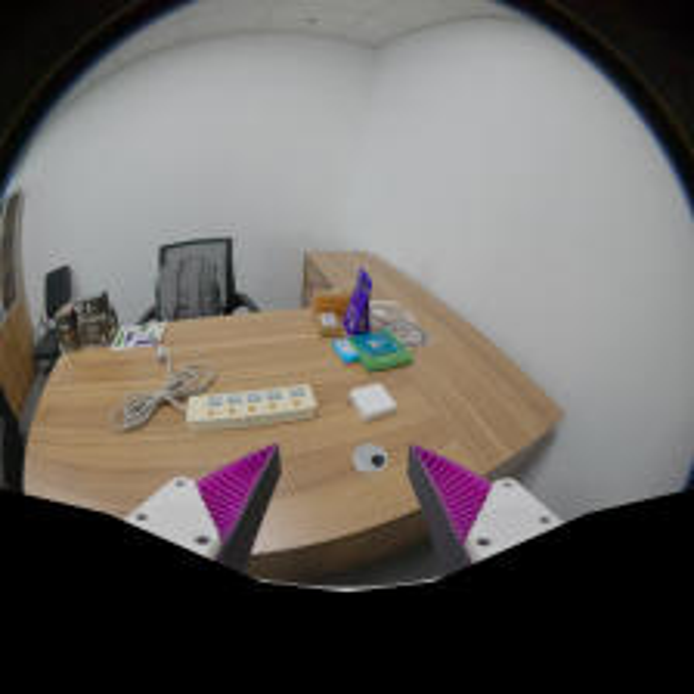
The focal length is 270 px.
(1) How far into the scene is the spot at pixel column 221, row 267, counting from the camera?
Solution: 122.5 centimeters
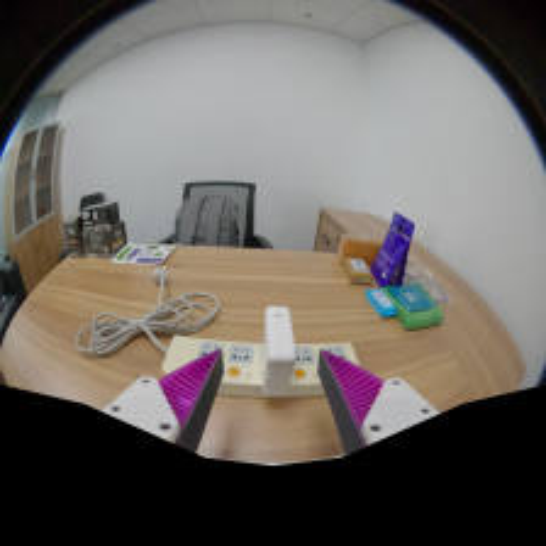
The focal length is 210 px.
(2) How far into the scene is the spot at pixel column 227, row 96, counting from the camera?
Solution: 117.1 centimeters
